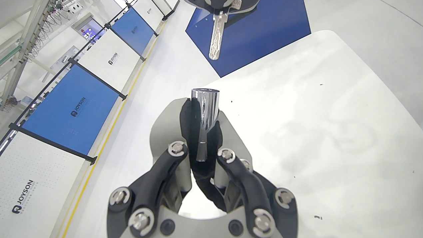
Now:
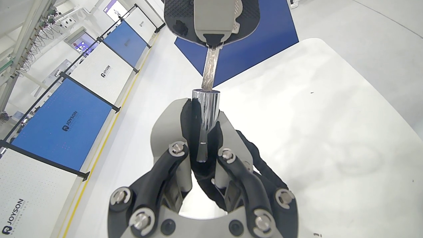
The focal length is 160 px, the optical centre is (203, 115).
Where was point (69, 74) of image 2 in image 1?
[77, 60]
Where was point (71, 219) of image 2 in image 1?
[79, 201]
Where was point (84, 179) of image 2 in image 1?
[91, 163]
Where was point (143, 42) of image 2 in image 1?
[151, 30]
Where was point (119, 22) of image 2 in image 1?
[126, 9]
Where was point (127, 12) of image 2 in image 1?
out of view
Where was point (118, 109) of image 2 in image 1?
[124, 96]
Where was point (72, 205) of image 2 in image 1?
[79, 188]
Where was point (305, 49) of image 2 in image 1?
[316, 41]
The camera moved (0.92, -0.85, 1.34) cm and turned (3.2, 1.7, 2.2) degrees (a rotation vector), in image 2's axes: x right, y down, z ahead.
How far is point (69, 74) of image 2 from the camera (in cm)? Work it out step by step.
Match in image 1: (77, 60)
Lens distortion: too large to triangulate
Depth by eye: about 300.2 cm
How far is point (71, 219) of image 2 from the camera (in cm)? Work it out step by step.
Match in image 1: (79, 201)
Lens distortion: too large to triangulate
Depth by eye: about 207.1 cm
